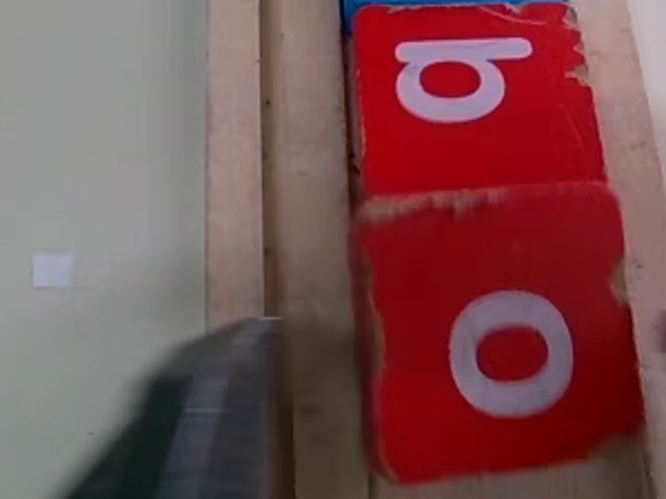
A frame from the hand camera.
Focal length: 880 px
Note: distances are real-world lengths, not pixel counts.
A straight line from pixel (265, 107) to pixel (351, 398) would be 42 millimeters long.
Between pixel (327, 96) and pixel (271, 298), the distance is 30 millimeters.
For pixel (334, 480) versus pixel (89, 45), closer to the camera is pixel (334, 480).
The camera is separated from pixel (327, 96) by 121 millimeters.
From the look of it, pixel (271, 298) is 111 millimeters from the camera.
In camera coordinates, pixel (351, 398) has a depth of 106 millimeters.
